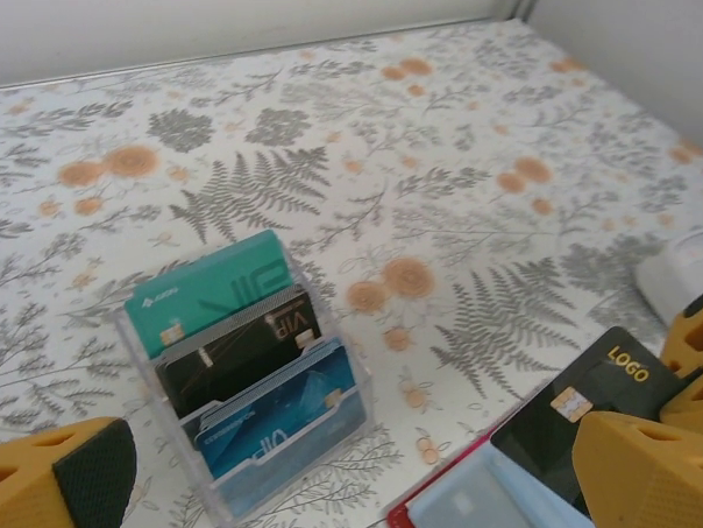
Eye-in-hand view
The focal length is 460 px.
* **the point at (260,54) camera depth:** 52.3 centimeters
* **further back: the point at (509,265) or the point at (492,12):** The point at (492,12)
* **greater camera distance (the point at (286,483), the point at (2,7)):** The point at (2,7)
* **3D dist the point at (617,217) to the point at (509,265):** 15.5 centimeters
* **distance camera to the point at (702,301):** 15.7 centimeters
